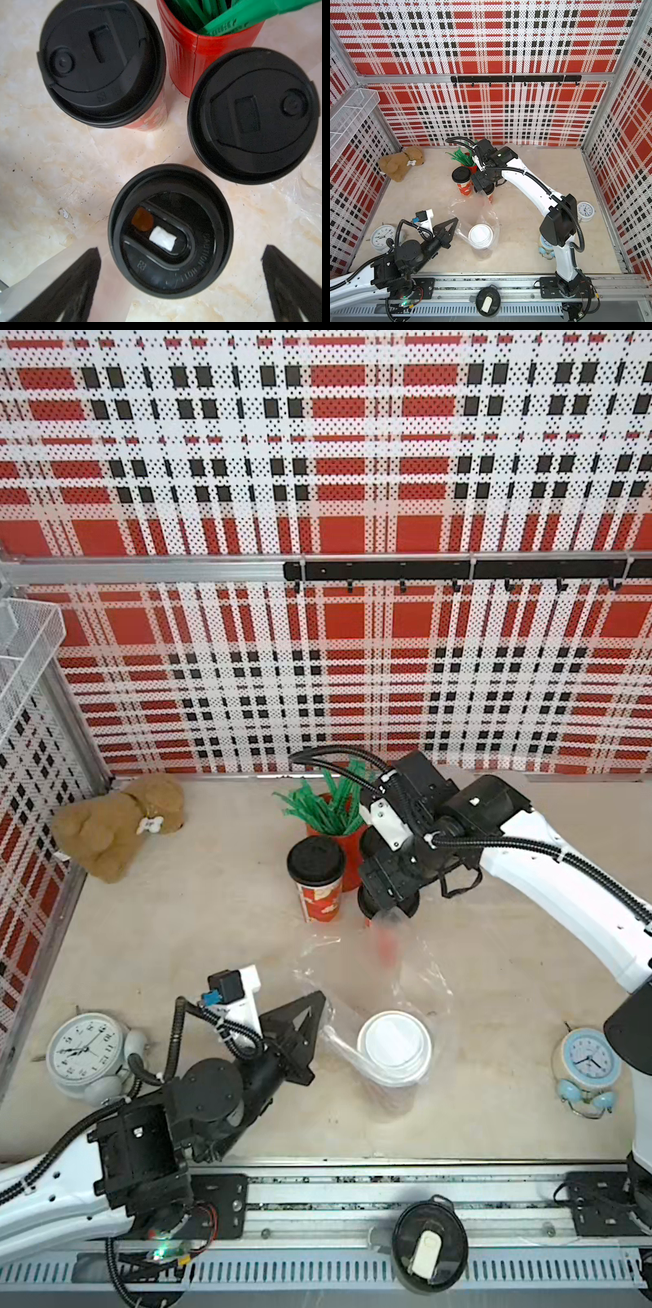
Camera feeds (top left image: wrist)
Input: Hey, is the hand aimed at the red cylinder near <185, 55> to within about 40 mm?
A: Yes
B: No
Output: B
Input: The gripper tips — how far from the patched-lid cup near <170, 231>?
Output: 24 mm.
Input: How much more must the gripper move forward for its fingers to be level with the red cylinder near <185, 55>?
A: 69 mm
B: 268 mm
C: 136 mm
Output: C
